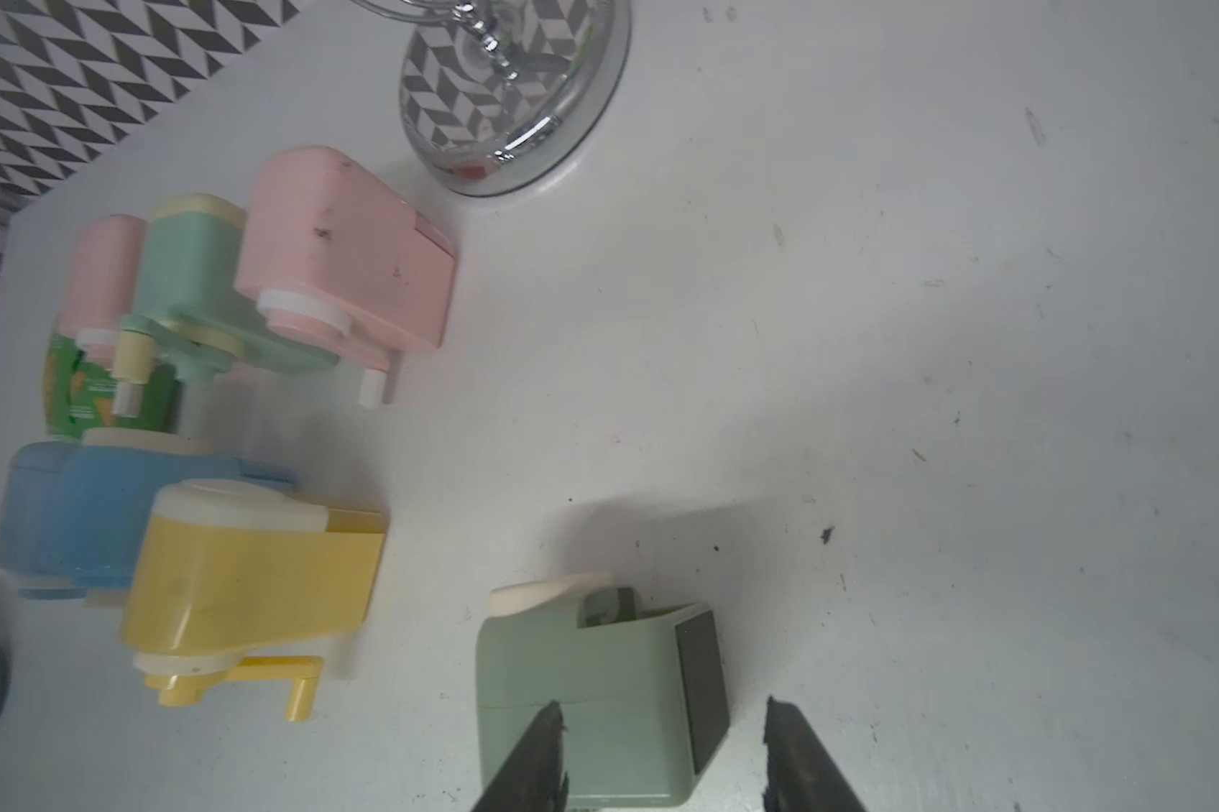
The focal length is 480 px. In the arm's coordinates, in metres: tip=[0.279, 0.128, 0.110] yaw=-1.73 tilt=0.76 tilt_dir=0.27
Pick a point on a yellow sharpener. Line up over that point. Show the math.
Yellow sharpener: pixel (256, 564)
Where the gripper would land: (734, 639)
Offset right in the picture ~ -0.198 m
Offset up in the picture ~ 0.024 m
Picture right, in the arm's axes = (cos(yaw), sin(yaw)) = (cos(-1.73), sin(-1.73)) = (-0.159, -0.987)
Picture up, in the arm's axes = (-sin(yaw), cos(yaw)) = (0.987, -0.159)
Move = offset right * picture right + offset up * picture up = -0.198 * (-0.159, -0.987) + 0.024 * (0.987, -0.159) = (0.055, 0.192) m
Target = tip + move = (0.279, 0.128) + (0.055, 0.192) = (0.334, 0.320) m
Length of the move = sqrt(0.055**2 + 0.192**2) = 0.200 m
Lined up before the move (within 0.02 m)? 0.200 >= 0.02, so no
